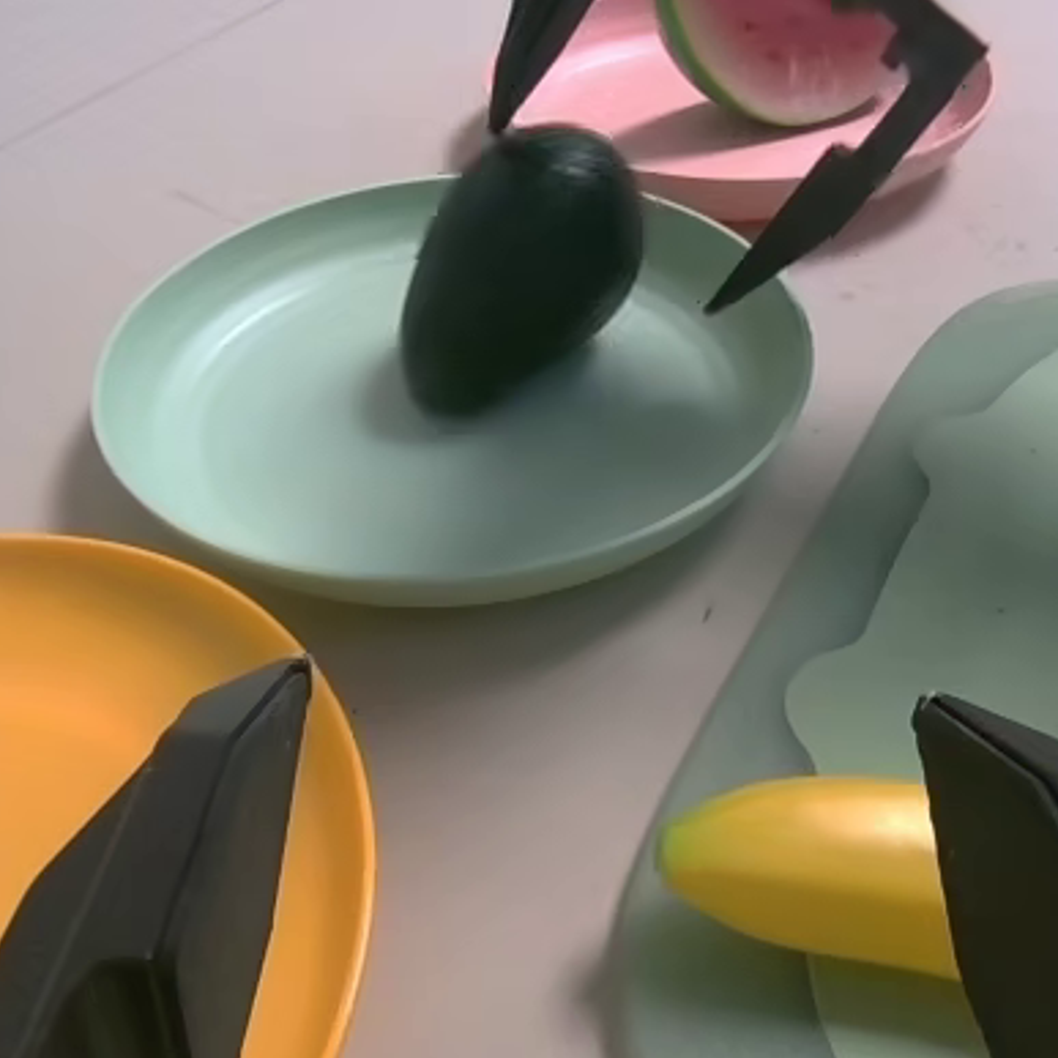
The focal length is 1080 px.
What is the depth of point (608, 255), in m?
0.303
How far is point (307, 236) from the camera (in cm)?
36.4
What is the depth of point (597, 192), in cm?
29.4
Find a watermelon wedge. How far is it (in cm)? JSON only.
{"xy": [777, 58], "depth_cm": 40.8}
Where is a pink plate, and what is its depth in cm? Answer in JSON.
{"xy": [630, 80], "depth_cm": 46.9}
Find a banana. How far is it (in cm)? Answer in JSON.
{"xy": [818, 865], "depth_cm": 18.0}
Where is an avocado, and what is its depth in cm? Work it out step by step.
Pixel: (529, 263)
Opposite edges: (408, 385), (619, 156)
Size in the image = √((619 − 408)² + (385 − 156)²) = 311 px
True size ≈ 8.7 cm
Distance = focal length × true size / size in the image = 1080 × 8.7 / 311 = 30.2 cm
